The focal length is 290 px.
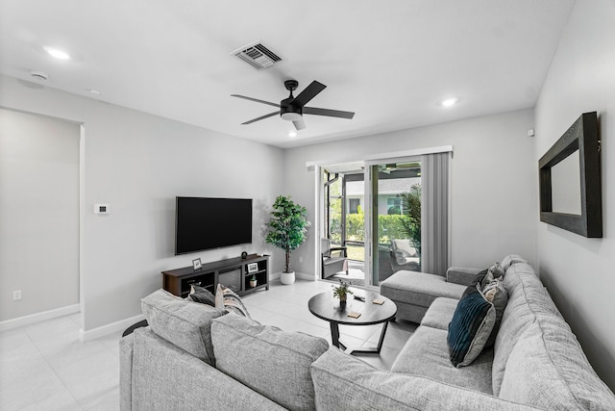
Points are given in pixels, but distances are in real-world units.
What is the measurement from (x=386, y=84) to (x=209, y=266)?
11.0ft

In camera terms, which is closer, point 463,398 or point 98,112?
point 463,398

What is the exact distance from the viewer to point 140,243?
3.66 metres

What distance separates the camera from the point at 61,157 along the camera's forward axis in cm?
383

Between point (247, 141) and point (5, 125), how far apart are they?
9.98 feet

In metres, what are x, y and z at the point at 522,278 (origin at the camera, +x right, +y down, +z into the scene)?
(1.58, 0.54, 2.12)

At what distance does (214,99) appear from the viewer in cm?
327

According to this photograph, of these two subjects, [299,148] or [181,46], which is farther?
[299,148]

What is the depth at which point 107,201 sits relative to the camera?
3324 mm

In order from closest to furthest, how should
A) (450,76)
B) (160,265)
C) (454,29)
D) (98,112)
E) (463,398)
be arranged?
(463,398)
(454,29)
(450,76)
(98,112)
(160,265)

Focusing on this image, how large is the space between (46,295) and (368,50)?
4.73 meters

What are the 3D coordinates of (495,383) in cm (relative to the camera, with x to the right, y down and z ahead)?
(91, 86, 139)

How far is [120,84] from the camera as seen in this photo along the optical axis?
113 inches

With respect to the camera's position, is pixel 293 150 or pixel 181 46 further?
pixel 293 150

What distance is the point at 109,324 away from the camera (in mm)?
3322

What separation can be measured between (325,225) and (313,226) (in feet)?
2.59

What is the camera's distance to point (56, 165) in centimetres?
378

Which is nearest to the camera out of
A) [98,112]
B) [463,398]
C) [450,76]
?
[463,398]

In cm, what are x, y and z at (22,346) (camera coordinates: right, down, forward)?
(-290, 144, 293)

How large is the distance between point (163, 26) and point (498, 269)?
11.6ft

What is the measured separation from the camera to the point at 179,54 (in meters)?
2.33

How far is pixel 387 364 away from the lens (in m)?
2.65

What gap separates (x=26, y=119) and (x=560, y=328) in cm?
533
